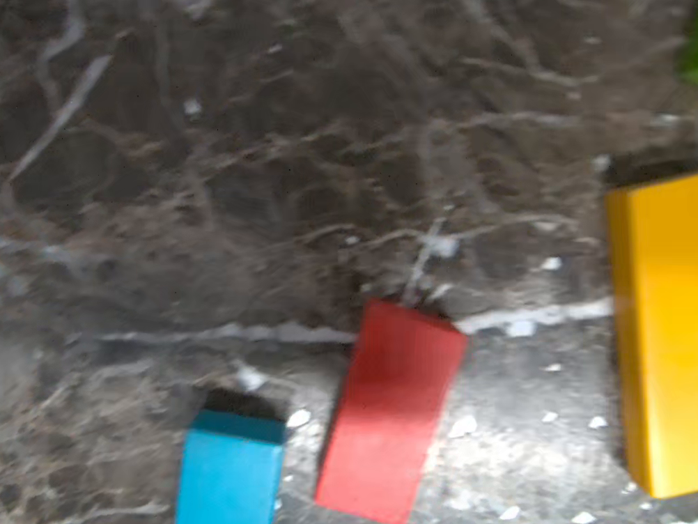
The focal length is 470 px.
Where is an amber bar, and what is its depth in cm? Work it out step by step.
Location: (676, 334)
Edge pixels: (670, 180), (691, 493)
Apparent span = sqrt((691 - 670)^2 + (493 - 180)^2) = 314 px
True span ≈ 9.0 cm
Distance = focal length * true span / apparent span = 470 * 9.0 / 314 = 13.5 cm
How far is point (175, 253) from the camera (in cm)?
14.2
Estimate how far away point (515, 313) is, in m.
0.149
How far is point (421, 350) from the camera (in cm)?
13.4
